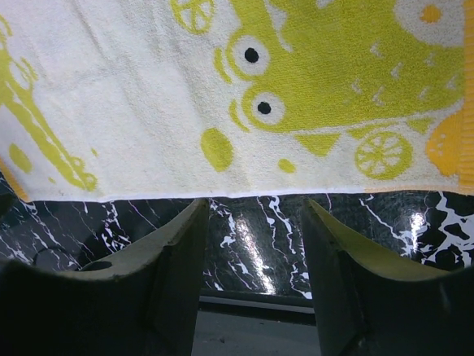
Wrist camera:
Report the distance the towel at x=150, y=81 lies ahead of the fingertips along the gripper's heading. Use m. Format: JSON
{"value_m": 0.117}
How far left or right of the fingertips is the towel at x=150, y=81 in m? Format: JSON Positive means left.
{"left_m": 0.077}
